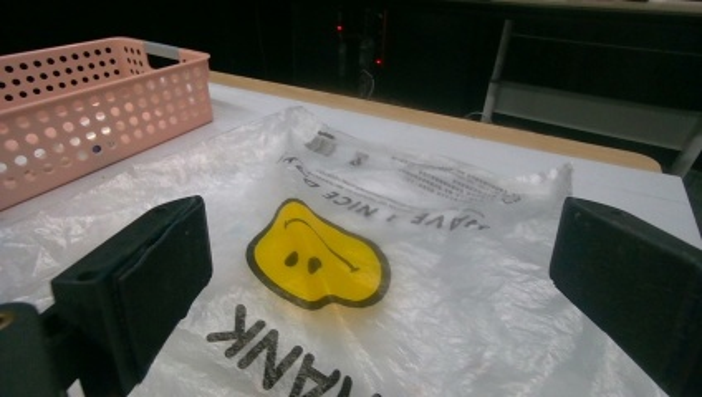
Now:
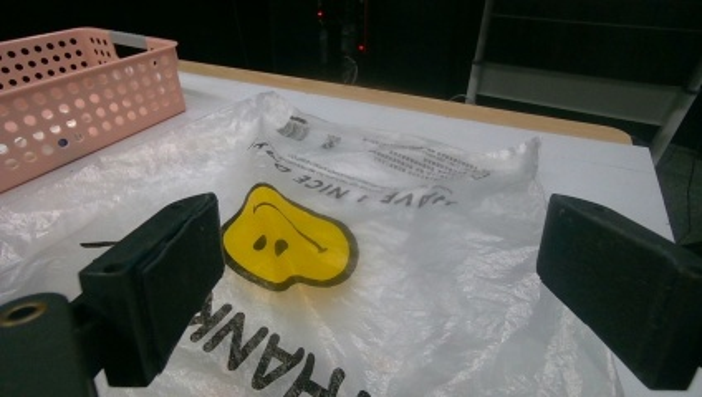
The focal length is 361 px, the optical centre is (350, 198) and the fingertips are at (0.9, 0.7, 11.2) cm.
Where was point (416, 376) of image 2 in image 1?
out of view
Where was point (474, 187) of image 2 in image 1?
[505, 212]
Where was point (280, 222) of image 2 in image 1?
[312, 239]
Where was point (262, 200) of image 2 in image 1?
[293, 216]
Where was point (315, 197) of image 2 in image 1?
[344, 214]
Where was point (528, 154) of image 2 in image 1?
[560, 180]
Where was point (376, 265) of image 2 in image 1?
[409, 287]
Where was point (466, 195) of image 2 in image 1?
[498, 219]
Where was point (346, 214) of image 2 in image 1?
[377, 233]
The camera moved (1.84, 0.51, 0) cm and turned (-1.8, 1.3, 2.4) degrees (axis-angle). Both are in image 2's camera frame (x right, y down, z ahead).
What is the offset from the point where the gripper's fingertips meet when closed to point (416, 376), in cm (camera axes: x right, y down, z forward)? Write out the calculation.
Same point in image 1: out of view, so can't triangulate
Estimated depth ≈ 16.7 cm
Right of the camera = (x − centre x) × depth / focal length = (416 − 350) × 16.7 / 361 = 3.1 cm
Down from the camera = (y − centre y) × depth / focal length = (376 − 198) × 16.7 / 361 = 8.2 cm
Offset = (right, down, depth) − fingertips = (3.1, 8.2, 16.7) − (0.9, 0.7, 11.2) = (2.2, 7.5, 5.5) cm
Between the fingers? no
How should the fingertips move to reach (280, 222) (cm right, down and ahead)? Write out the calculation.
Same point in image 1: (312, 239)
Lens distortion: small
With the camera's turn undone = (312, 239) rotated by (1.8, -1.3, -2.4) degrees = (305, 229)
Shift in x = 305 − 280 = 25 px
Pixels from centre = 305 − 350 = -45 px
Depth = (focal length × move right − pixels from centre × move ahead) / shift = (361 × 1.84 − (-45) × 0) / 25 = (664.24 − 0) / 25 = 664.24 / 25 = 26.6 cm
Right of the camera = (x − centre x) × depth / focal length = (280 − 350) × 26.6 / 361 = -5.2 cm
Down from the camera = (y − centre y) × depth / focal length = (222 − 198) × 26.6 / 361 = 1.8 cm
Offset = (right, down, depth) − fingertips = (-5.2, 1.8, 26.6) − (0.9, 0.7, 11.2) = (-6.1, 1.1, 15.4) cm
Between the fingers? no
